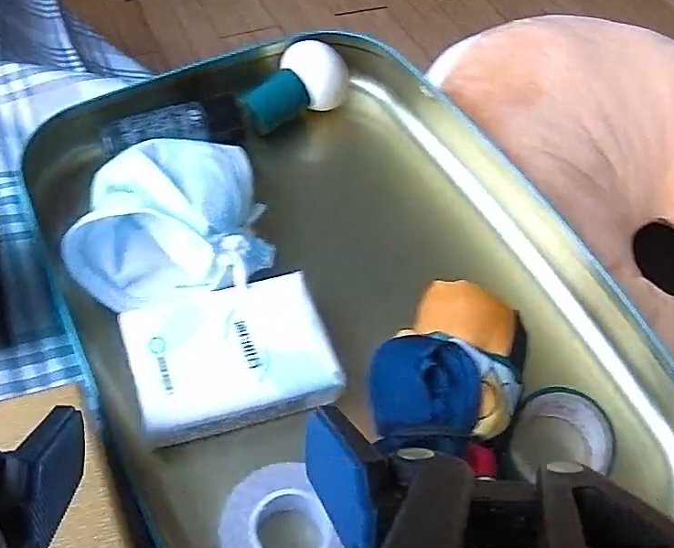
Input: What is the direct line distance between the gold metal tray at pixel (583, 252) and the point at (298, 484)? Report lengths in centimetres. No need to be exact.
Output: It's about 16 cm.
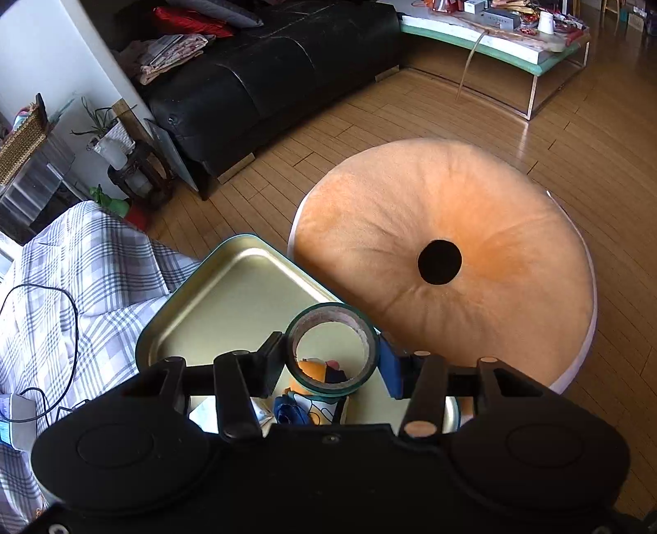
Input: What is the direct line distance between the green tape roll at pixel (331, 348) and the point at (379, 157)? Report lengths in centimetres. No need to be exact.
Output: It's about 24 cm.
